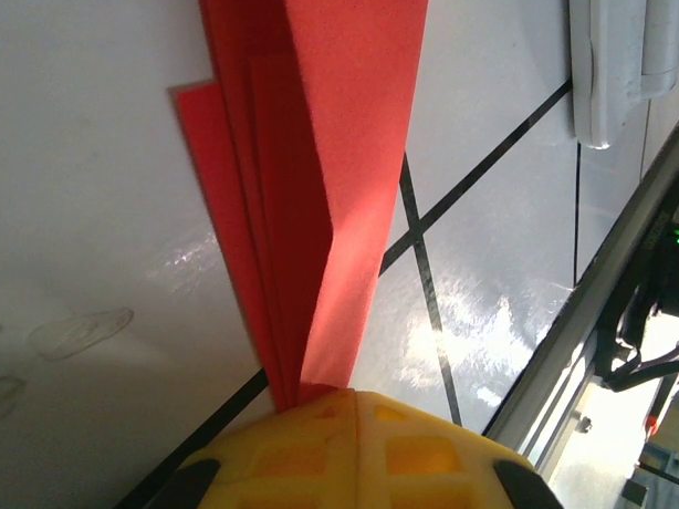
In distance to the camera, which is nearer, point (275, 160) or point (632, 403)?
point (275, 160)

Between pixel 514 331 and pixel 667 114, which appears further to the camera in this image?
pixel 667 114

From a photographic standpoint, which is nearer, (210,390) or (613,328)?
(210,390)

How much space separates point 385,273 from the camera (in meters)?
0.094

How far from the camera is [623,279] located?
0.273m

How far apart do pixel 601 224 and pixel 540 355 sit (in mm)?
75

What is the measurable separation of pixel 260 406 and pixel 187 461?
1.6 centimetres

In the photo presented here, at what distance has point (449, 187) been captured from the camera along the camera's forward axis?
10.5 cm

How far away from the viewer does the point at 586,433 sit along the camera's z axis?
0.984 feet

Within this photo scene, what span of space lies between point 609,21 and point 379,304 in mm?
105

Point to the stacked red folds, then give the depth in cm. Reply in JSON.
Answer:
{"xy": [324, 208], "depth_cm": 6.8}

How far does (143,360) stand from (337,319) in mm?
33

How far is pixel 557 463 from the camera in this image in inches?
9.98

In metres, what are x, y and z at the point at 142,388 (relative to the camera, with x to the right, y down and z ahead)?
(-0.027, 0.019, 0.061)

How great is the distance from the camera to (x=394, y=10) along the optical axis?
69mm

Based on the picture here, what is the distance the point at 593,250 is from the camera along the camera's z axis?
21.2cm

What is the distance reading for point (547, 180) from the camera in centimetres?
14.9

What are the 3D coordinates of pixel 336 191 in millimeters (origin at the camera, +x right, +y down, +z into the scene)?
(0, -10, 69)
